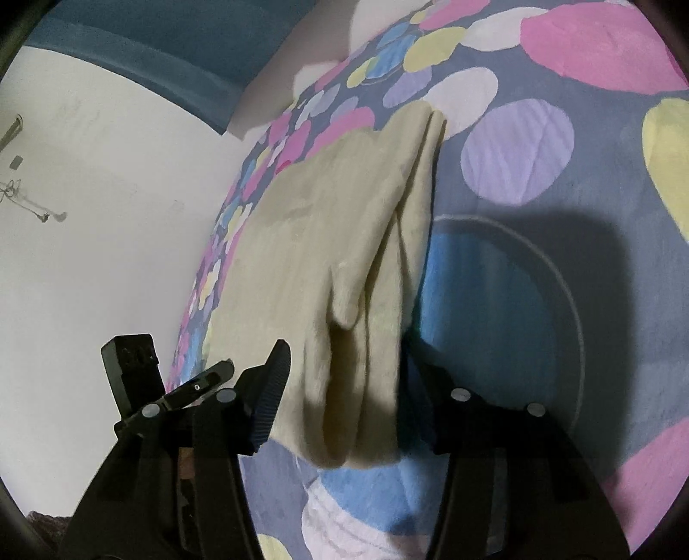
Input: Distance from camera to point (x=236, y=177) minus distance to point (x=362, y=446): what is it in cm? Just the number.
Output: 78.6
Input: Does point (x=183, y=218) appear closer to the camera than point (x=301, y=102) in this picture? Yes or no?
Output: no
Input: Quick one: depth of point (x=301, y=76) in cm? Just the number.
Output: 56.3
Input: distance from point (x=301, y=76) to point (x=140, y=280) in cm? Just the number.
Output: 102.7
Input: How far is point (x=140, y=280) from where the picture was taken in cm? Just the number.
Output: 90.9
